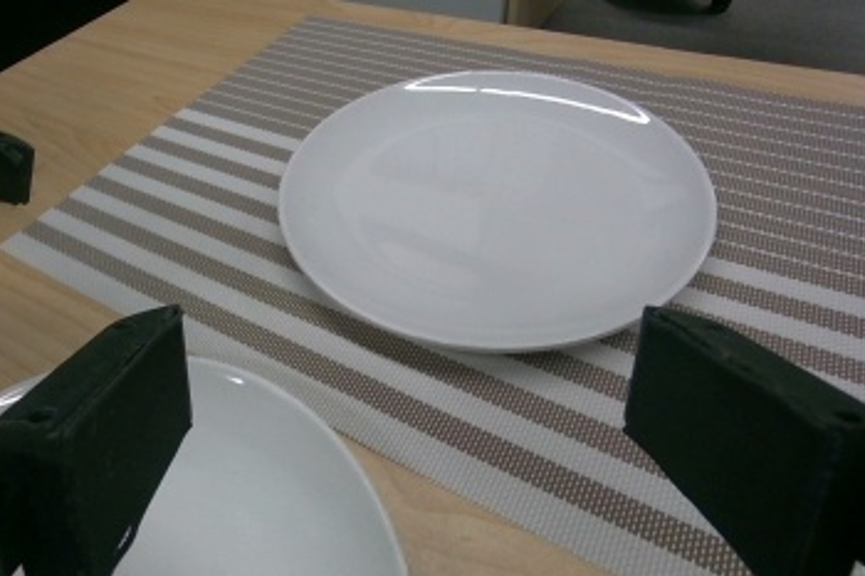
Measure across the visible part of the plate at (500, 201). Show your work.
Actual size ≈ 19.4 cm
Edges: (280, 211), (715, 211)
Apparent size = 715 − 280 = 435 px
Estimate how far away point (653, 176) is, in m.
0.258
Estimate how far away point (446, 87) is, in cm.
32.0
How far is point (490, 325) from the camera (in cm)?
21.2
